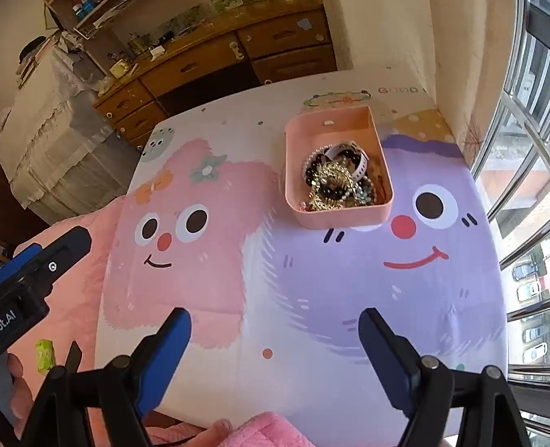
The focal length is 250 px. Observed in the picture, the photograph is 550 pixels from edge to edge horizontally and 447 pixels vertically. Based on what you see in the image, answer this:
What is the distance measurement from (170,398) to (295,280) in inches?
9.89

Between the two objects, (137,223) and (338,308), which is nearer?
(338,308)

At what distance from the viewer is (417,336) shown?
0.720 ft

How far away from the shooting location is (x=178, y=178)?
0.456 m

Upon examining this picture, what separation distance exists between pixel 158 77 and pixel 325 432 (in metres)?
1.265

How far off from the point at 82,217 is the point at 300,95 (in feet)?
3.091

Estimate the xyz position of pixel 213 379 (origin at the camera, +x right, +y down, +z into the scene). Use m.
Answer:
(-0.080, 0.199, 0.266)

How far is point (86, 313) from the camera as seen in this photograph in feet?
1.861

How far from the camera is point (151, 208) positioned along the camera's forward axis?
0.447 meters

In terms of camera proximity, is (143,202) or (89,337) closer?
(143,202)

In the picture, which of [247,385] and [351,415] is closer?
[351,415]

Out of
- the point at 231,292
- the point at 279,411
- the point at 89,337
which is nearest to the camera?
the point at 279,411

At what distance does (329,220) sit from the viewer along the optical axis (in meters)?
0.288

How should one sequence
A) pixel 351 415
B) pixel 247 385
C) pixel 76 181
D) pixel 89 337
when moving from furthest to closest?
pixel 76 181 > pixel 89 337 > pixel 247 385 > pixel 351 415

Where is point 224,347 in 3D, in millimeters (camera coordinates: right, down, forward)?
(-65, 156, 283)

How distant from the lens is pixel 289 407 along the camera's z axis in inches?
8.89

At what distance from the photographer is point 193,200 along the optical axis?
41.4 cm

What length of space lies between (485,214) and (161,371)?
378 millimetres

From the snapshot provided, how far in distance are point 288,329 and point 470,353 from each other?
0.734 feet

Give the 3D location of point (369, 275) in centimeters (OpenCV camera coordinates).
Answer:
(11.0, 5.9, 26.9)

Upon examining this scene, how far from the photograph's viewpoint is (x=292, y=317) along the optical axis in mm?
276

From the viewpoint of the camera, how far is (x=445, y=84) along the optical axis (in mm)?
264

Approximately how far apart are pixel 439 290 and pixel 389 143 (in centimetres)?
22.9
